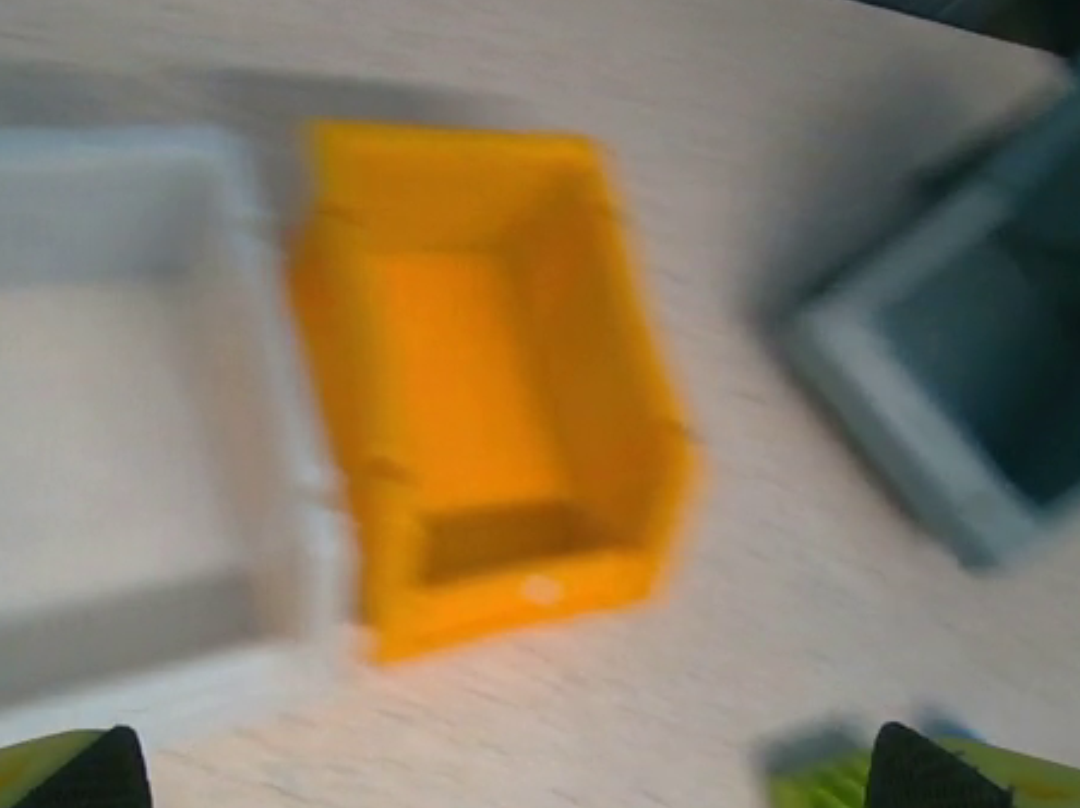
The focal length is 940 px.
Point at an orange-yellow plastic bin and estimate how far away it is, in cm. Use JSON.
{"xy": [505, 418], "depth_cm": 39.4}
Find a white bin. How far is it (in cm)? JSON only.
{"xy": [94, 523], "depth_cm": 31.2}
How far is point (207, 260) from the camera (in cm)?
31.6
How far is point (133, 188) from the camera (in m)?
0.290
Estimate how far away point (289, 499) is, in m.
0.275
